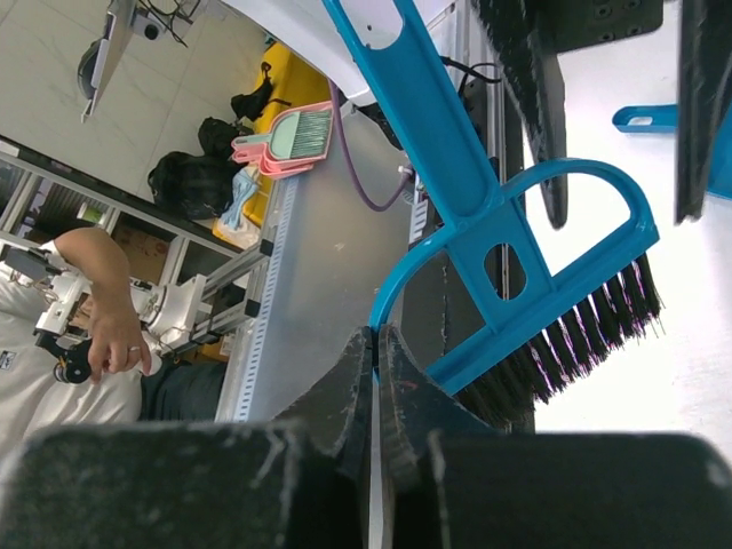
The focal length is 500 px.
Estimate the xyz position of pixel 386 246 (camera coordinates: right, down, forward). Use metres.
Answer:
(0.024, -0.037, 0.635)

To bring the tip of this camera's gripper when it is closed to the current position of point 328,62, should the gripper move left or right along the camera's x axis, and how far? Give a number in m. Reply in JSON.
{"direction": "left", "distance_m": 0.037}

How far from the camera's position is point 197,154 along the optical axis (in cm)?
287.2

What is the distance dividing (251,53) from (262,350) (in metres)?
2.958

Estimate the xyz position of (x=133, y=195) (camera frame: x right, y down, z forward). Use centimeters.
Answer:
(-123.8, -42.4, 262.0)

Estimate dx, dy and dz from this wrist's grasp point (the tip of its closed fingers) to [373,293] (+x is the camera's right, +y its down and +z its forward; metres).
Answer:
(0.006, 0.005, 0.468)

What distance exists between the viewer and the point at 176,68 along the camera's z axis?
2905mm

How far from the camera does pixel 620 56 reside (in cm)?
45.0

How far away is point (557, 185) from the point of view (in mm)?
170

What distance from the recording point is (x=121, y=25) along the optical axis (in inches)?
30.24

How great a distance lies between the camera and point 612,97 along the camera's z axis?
43.9 cm

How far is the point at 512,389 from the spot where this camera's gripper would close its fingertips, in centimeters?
5.0

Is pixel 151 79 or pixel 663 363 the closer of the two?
pixel 663 363

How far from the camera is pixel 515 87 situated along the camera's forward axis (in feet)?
0.548

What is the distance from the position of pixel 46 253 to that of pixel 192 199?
1.702 metres

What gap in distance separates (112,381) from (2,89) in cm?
212.9

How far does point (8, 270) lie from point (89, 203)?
184.8 centimetres

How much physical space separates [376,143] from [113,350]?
0.579 meters

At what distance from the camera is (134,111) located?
2713mm

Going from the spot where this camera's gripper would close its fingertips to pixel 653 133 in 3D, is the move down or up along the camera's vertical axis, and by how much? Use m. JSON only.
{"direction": "up", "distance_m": 0.134}

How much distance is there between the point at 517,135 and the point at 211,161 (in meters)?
2.365

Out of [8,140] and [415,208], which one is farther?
[8,140]

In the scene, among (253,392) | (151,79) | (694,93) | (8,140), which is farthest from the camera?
(151,79)

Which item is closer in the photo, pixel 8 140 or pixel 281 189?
pixel 281 189

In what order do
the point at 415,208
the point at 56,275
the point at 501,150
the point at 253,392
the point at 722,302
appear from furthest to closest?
the point at 56,275
the point at 253,392
the point at 415,208
the point at 501,150
the point at 722,302

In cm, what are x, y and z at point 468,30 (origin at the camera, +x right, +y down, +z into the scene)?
(14.2, -34.2, 67.9)

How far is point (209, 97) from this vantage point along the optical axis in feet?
9.818
